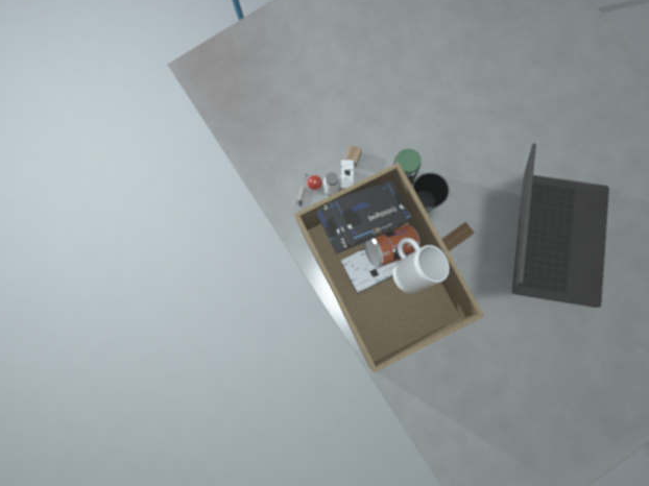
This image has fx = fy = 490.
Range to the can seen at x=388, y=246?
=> 42.8 in, roughly.
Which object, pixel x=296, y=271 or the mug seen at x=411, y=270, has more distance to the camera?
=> Pixel x=296, y=271 sits farther back.
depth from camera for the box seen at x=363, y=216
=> 40.0 in from the camera.
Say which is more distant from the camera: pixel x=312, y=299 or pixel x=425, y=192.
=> Pixel x=312, y=299 is the farther one.
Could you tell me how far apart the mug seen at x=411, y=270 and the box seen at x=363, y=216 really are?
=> Straight line: 6.0 in.
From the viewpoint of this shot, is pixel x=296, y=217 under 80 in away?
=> Yes
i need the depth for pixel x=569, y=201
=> 48.1 in, roughly.
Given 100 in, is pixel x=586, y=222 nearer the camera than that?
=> Yes
